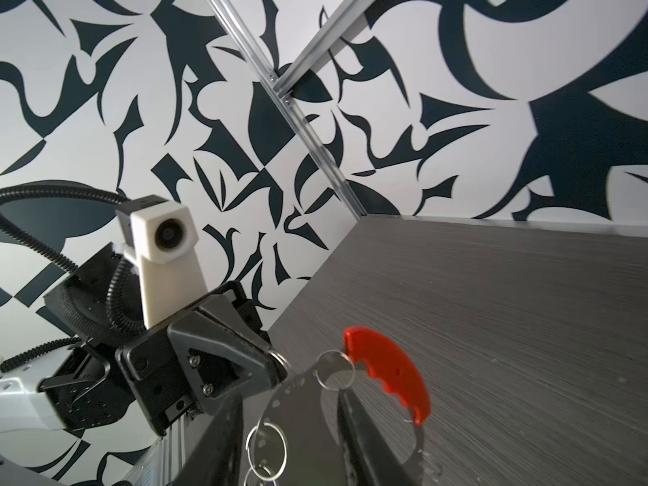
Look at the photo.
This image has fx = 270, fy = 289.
### Depth of the surface at [1, 459] from the viewer? A rough figure will do. Reply in plain English.
The camera is 29 centimetres from the surface at [1, 459].

### How do the surface at [337, 282] and the surface at [138, 249] compare, which is closer to the camera? Reply in plain English.
Closer: the surface at [138, 249]

### Which object, the surface at [133, 16] or the surface at [595, 440], has more distance to the camera? Reply in plain English.
The surface at [133, 16] is the farther one.

